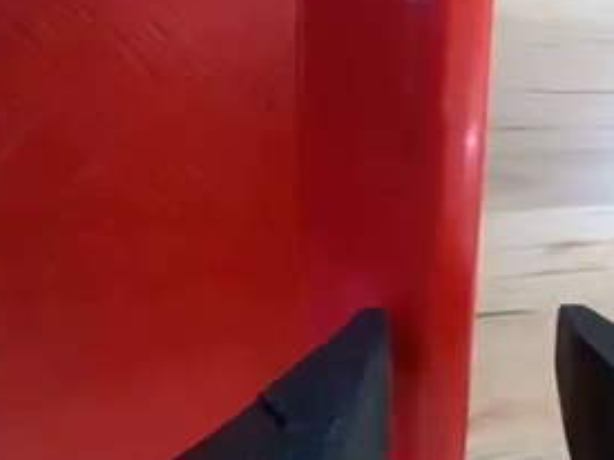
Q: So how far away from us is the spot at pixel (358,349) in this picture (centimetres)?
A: That's 8.7 centimetres.
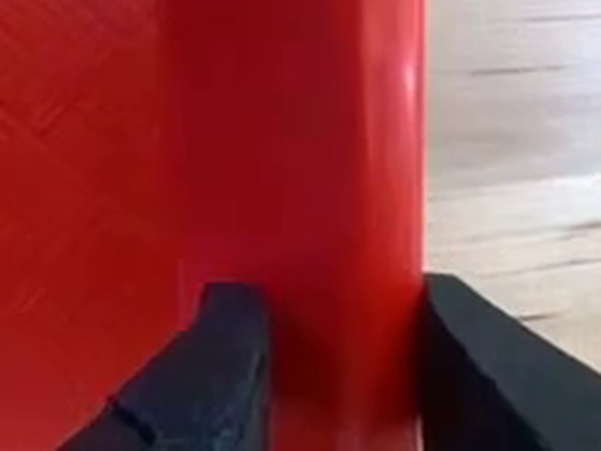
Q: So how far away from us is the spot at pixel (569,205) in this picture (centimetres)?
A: That's 14.2 centimetres.
